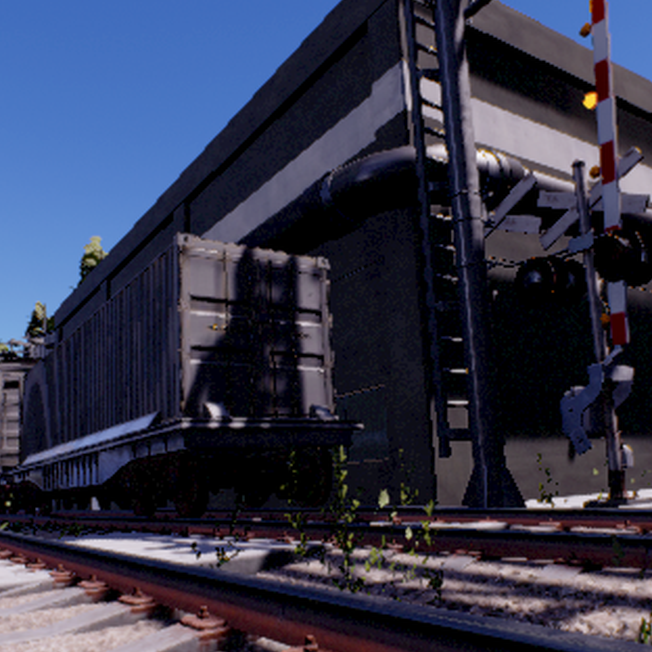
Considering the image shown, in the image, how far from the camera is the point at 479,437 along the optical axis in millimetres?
9047

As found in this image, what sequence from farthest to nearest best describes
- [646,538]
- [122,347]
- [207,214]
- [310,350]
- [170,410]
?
[207,214], [122,347], [310,350], [170,410], [646,538]

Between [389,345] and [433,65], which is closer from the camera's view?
[389,345]

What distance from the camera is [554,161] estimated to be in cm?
1581

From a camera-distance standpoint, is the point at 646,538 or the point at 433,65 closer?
the point at 646,538

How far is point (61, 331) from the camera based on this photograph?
121 ft

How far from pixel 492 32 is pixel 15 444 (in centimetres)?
1768

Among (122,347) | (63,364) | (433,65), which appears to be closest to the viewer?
(122,347)

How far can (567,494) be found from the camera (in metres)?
13.5

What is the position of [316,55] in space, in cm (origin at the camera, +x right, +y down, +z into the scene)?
(-19, -617, 1587)

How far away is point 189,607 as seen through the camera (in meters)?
2.96

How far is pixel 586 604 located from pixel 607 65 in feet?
29.7

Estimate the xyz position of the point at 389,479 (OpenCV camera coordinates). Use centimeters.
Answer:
(124, 298, 1267)

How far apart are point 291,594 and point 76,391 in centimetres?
1286

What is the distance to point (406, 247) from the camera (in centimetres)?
1257

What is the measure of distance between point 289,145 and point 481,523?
12388 millimetres

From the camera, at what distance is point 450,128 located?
10.1 metres

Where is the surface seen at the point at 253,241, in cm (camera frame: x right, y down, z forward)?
(-157, -183, 1497)

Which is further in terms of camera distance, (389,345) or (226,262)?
(389,345)

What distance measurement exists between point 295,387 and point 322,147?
7.64 metres

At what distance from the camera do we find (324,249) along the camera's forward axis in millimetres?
15345

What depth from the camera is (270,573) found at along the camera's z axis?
17.1 ft

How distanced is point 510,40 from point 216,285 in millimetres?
9838
